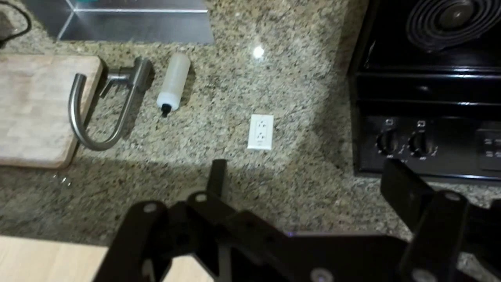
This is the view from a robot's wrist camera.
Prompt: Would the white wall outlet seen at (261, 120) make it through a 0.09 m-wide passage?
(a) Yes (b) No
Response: a

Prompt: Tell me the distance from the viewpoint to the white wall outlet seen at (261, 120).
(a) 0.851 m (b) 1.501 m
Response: a

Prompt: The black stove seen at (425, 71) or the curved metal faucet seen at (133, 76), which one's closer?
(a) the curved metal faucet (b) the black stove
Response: b

